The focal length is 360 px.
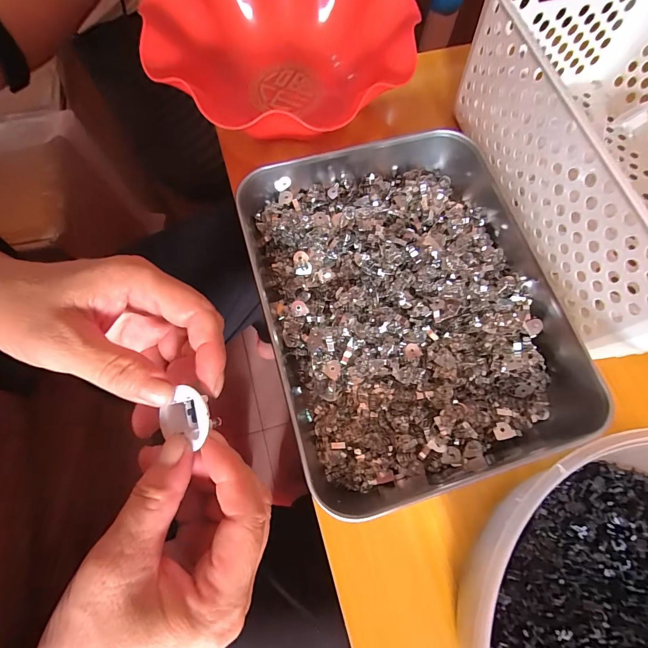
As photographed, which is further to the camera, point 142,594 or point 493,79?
point 493,79

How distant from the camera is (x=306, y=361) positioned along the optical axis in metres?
0.260

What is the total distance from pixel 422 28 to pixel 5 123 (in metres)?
0.656

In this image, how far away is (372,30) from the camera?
33.4cm

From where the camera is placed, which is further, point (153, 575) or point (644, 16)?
point (644, 16)

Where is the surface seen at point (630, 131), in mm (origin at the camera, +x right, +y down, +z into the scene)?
(296, -186, 350)

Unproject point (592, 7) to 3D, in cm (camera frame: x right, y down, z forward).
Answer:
(23.2, -27.4, 31.3)

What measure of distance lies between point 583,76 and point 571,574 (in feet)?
1.474

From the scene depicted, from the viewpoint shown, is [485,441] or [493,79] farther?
[493,79]

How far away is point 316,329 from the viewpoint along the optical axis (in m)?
0.265

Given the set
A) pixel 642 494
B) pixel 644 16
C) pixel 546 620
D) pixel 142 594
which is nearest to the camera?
pixel 142 594

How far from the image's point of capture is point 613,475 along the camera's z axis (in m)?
0.238

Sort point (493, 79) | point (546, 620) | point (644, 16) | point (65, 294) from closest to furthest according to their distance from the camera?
1. point (65, 294)
2. point (546, 620)
3. point (493, 79)
4. point (644, 16)

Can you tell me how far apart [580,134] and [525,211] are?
2.74 inches

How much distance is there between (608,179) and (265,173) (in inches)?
8.84

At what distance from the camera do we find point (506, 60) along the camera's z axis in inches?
10.40

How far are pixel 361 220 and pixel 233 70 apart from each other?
226mm

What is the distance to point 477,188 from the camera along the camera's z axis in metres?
0.308

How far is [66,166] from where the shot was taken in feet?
1.416

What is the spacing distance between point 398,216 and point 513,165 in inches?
3.75

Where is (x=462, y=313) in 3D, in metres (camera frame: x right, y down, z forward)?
(0.102, -0.008, 0.265)

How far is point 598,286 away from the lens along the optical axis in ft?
0.782

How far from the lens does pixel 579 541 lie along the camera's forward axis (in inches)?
8.89
